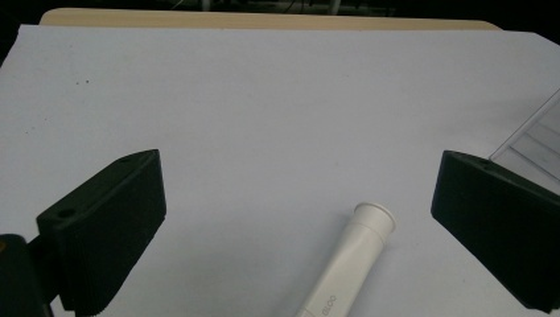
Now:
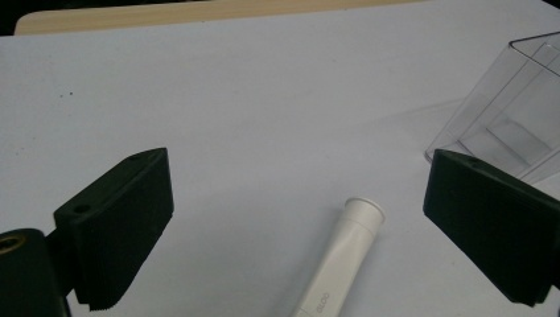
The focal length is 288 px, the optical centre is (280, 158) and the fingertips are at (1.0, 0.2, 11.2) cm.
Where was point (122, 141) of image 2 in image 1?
[132, 134]
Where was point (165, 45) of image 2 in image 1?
[184, 46]
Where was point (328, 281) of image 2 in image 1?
[335, 284]
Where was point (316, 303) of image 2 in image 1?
[322, 305]
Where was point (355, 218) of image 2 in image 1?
[366, 223]
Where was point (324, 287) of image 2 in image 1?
[330, 289]
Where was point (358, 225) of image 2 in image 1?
[369, 229]
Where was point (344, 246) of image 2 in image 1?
[353, 249]
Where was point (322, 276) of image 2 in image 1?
[330, 278]
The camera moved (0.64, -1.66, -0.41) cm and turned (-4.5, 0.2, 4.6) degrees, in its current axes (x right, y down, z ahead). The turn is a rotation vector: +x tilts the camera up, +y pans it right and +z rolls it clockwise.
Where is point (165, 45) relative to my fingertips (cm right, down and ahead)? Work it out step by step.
Match in image 1: (184, 46)
Lens distortion: small
With the camera's turn undone = (184, 46) rotated by (4.5, -0.2, -4.6) degrees = (170, 27)
Disparity in y = 27 - 45 = -18 px
Pixels from centre = 27 - 158 = -131 px
Depth = (focal length * move down - pixels from centre * move ahead) / disparity = (288 * (-1.66) - (-131) * (-0.41)) / (-18) = (-478.08 - 53.71) / (-18) = -531.79 / (-18) = 29.5 cm
Right of the camera: about -11.9 cm
Down from the camera: about -11.8 cm
Offset = (right, down, depth) - fingertips = (-11.9, -11.8, 29.5) - (1.0, 0.2, 11.2) = (-12.9, -12.0, 18.3) cm
Would the fingertips close on that exact spot? no
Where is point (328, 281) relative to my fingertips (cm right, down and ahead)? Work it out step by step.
Match in image 1: (335, 284)
Lens distortion: small
With the camera's turn undone = (335, 284) rotated by (4.5, -0.2, -4.6) degrees = (341, 253)
Disparity in y = 253 - 281 = -28 px
Pixels from centre = 253 - 158 = 95 px
Depth = (focal length * move down - pixels from centre * move ahead) / disparity = (288 * (-1.66) - 95 * (-0.41)) / (-28) = (-478.08 - (-38.95)) / (-28) = -439.13 / (-28) = 15.7 cm
Right of the camera = (x - centre x) * depth / focal length = (328 - 280) * 15.7 / 288 = 2.6 cm
Down from the camera = (y - centre y) * depth / focal length = (281 - 158) * 15.7 / 288 = 6.7 cm
Offset = (right, down, depth) - fingertips = (2.6, 6.7, 15.7) - (1.0, 0.2, 11.2) = (1.6, 6.5, 4.5) cm
Would the fingertips close on that exact spot? no
